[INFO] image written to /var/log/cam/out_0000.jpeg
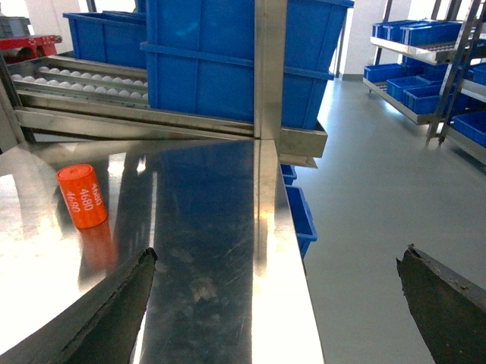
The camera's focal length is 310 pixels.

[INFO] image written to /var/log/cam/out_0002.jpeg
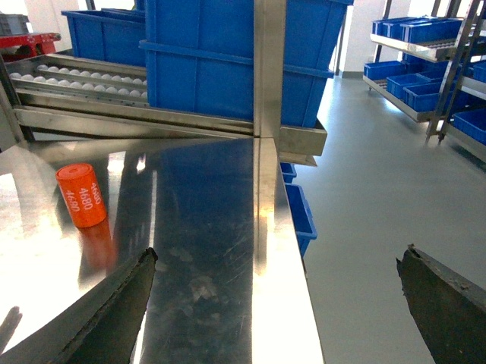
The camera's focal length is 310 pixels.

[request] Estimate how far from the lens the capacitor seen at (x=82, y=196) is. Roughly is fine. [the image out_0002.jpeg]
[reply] 0.42m
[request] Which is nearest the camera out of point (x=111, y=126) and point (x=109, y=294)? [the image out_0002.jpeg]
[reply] point (x=109, y=294)
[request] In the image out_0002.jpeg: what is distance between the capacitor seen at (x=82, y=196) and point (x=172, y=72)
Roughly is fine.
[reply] 0.46m
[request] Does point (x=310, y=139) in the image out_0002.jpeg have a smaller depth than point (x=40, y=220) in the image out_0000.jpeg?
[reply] no
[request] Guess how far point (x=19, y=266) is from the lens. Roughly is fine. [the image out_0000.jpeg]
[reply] 0.38m
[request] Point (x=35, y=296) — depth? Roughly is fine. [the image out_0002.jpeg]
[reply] 0.34m
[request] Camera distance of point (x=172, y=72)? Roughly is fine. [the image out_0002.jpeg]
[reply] 0.77m
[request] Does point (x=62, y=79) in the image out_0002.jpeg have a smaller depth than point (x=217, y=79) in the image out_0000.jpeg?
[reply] no
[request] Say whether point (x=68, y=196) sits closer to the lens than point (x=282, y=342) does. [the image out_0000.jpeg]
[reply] no
